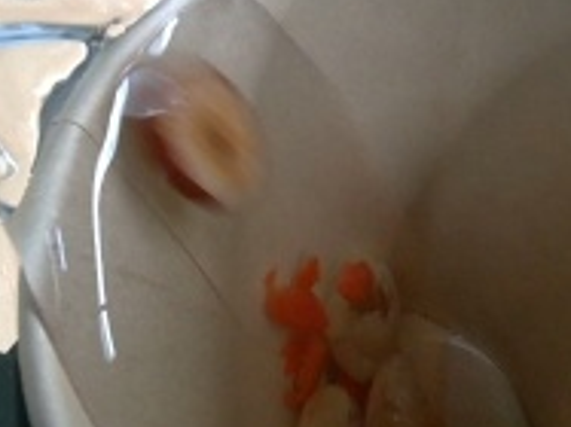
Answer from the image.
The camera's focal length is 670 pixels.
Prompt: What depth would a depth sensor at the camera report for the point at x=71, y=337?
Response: 0.072m

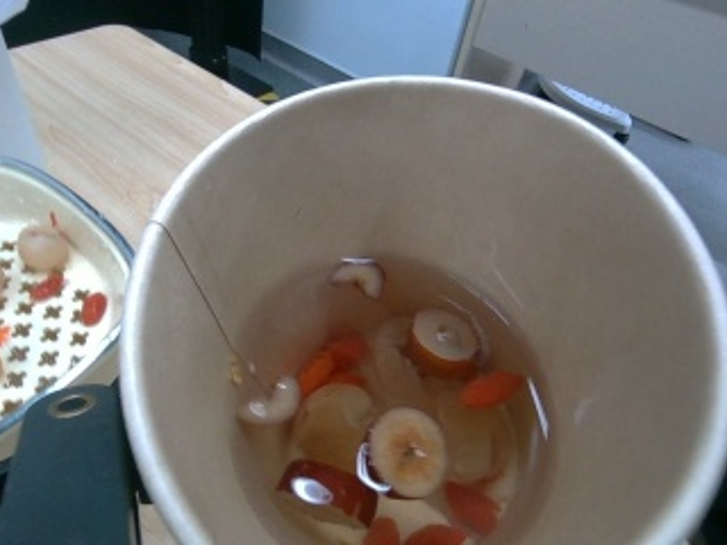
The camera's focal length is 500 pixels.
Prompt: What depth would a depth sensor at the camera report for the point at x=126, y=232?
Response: 0.367m

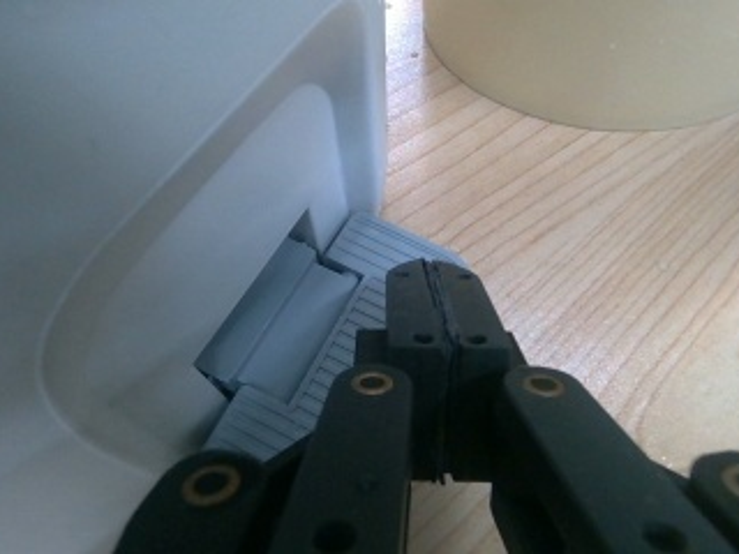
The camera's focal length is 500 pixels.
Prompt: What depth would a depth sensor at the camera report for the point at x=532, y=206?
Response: 0.147m

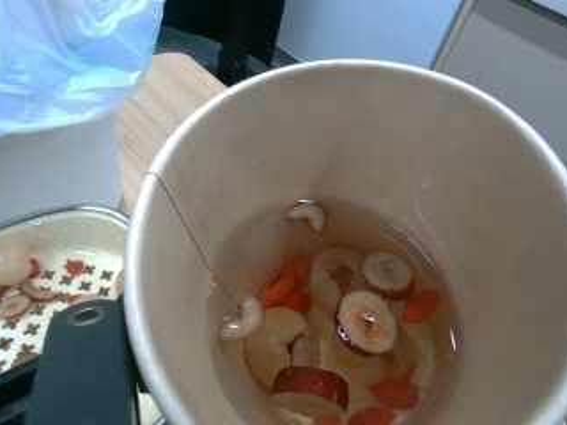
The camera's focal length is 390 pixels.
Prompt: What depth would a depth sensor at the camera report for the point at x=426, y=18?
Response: 1.290m

